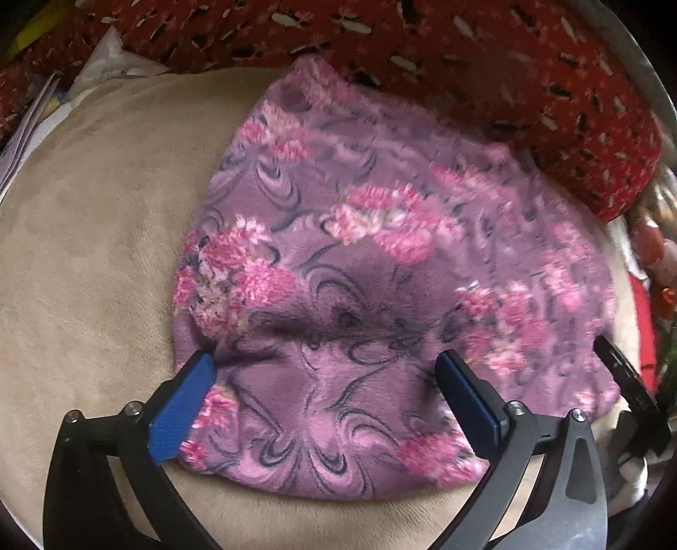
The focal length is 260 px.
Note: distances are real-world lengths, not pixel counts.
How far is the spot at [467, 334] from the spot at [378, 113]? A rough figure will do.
0.17 m
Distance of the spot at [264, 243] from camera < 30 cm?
yes
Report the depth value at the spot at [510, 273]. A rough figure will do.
0.13 m
